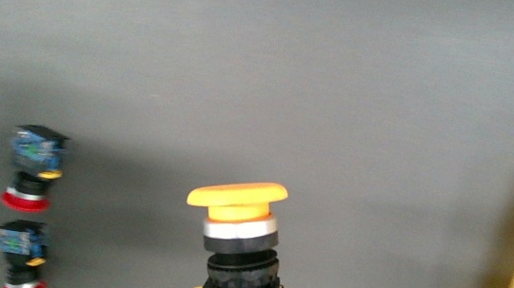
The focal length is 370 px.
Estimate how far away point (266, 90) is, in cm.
31.5
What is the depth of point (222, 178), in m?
0.34
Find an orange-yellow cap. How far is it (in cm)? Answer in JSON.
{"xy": [229, 202], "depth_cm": 13.1}
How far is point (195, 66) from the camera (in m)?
0.32
